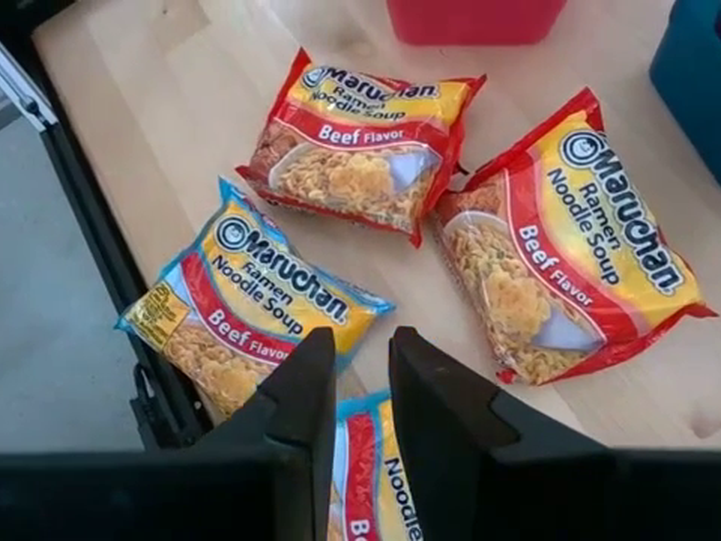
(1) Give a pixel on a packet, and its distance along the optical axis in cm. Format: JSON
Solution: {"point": [371, 466], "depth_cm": 25.4}
